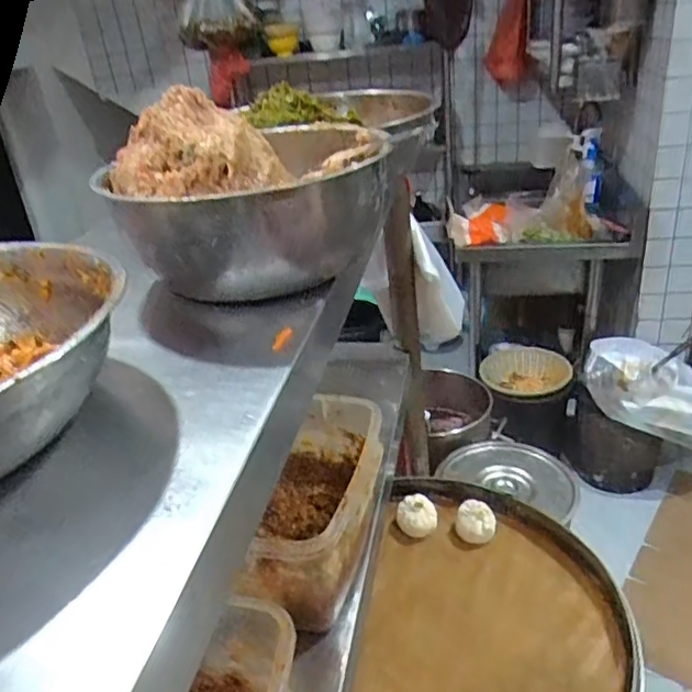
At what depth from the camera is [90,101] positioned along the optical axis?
1.66 m

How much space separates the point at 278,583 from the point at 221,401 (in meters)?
0.22

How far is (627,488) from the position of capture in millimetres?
1973

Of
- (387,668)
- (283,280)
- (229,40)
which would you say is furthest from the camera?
(229,40)

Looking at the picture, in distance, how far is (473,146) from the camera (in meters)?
1.81

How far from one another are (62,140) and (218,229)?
5.086ft

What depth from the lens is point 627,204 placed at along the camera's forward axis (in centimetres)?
171.0

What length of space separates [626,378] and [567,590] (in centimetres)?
126.8

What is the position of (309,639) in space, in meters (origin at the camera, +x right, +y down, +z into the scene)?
(-0.030, 0.238, 0.527)

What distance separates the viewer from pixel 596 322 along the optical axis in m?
2.03

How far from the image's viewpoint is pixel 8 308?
1.340ft

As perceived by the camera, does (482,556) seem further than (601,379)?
No

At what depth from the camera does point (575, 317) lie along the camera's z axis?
2.21 m

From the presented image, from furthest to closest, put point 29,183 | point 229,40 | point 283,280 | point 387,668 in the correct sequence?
point 29,183 > point 229,40 > point 387,668 > point 283,280

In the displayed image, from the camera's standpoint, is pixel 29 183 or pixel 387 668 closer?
pixel 387 668

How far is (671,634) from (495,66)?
1.40m

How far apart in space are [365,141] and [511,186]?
1654mm

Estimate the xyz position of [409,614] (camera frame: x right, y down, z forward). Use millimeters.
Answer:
(78, 333, 806)

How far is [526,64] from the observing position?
1230mm

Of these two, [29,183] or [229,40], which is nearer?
[229,40]

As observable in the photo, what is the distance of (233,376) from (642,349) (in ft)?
6.19

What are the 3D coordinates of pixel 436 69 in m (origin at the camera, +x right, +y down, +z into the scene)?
(0.204, -0.623, 1.466)

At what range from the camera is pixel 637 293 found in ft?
6.22
